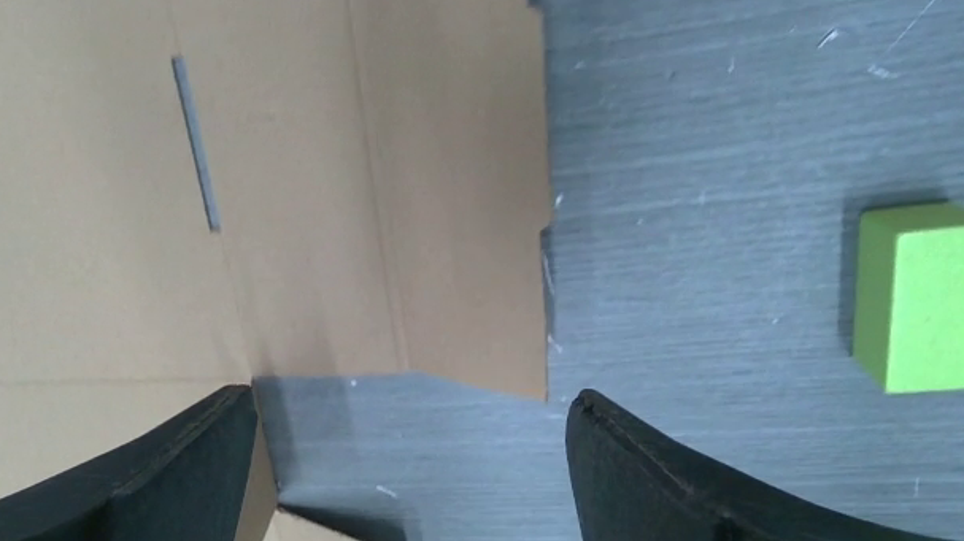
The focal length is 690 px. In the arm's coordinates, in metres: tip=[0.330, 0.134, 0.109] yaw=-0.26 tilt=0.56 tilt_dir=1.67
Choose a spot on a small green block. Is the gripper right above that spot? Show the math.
Small green block: pixel (929, 241)
Going straight down, the gripper lands at: (468, 279)
Gap right in the image ≈ 0.129 m
Gap up in the image ≈ 0.025 m
Image right, in the arm's axes = (cos(yaw), sin(yaw)) = (cos(-0.26), sin(-0.26)) = (0.966, -0.257)
Image up, in the arm's axes = (-sin(yaw), cos(yaw)) = (0.257, 0.966)
Move = gap right × image right + gap up × image up = 0.129 × (0.966, -0.257) + 0.025 × (0.257, 0.966) = (0.131, -0.009) m
Goal = tip + move = (0.330, 0.134) + (0.131, -0.009) = (0.461, 0.125) m
Length of the move = √(0.131² + (-0.009)²) = 0.131 m
Lined up (within 0.02 m)? 0.131 ≥ 0.02, so no
